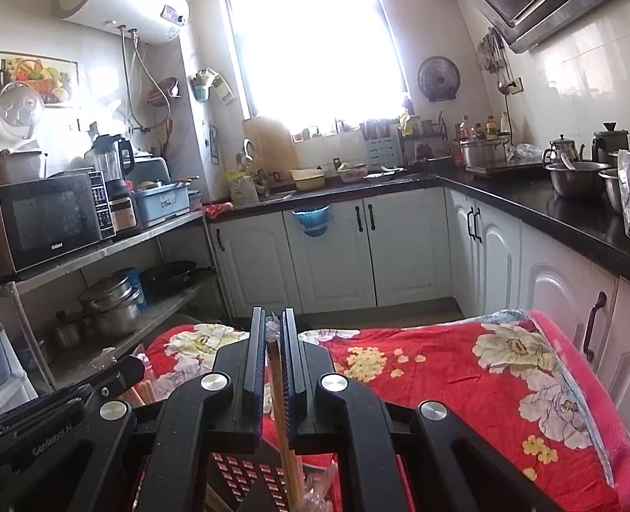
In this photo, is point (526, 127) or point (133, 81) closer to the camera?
point (526, 127)

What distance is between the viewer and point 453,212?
4.503 feet

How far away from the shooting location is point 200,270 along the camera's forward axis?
1472mm

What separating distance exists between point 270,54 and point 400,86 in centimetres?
94.1

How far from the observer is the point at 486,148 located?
1.246 meters

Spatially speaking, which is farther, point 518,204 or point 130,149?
point 130,149

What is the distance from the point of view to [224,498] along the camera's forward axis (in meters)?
0.226

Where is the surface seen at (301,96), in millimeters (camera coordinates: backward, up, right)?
(-2027, 1089, -70)

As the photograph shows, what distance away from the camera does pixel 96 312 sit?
3.153 ft

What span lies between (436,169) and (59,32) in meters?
2.195

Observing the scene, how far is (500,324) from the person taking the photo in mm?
489

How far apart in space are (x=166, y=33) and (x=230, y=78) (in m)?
0.578

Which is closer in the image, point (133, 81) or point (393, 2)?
point (133, 81)

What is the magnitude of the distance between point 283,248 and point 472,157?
1040mm

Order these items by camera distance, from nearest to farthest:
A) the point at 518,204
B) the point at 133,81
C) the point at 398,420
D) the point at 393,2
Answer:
the point at 398,420 < the point at 518,204 < the point at 133,81 < the point at 393,2

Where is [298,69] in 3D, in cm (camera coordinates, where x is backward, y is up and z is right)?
(-197.7, 128.6, -8.0)

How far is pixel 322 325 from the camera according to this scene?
174.6 cm

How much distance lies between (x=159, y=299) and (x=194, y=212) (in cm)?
49.2

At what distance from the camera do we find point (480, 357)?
42.1 centimetres

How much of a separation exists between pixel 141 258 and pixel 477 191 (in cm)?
165.6

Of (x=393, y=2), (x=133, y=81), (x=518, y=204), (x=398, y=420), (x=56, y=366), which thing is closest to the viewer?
(x=398, y=420)

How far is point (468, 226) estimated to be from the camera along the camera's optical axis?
1.104m

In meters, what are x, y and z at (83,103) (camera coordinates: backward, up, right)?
(-1.198, 0.777, -1.160)
